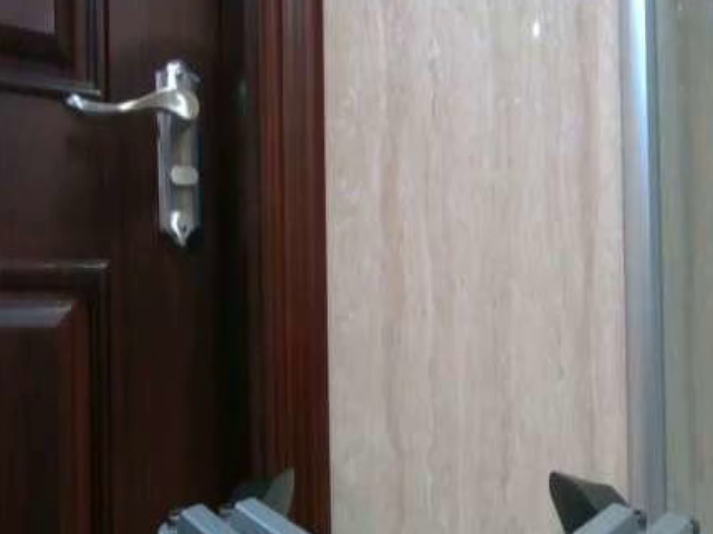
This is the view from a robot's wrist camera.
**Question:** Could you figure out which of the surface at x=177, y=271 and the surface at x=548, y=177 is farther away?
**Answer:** The surface at x=548, y=177 is more distant.

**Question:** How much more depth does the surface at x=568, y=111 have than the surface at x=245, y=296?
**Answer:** By about 187 millimetres.

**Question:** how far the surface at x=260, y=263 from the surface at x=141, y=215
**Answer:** Approximately 136 millimetres.

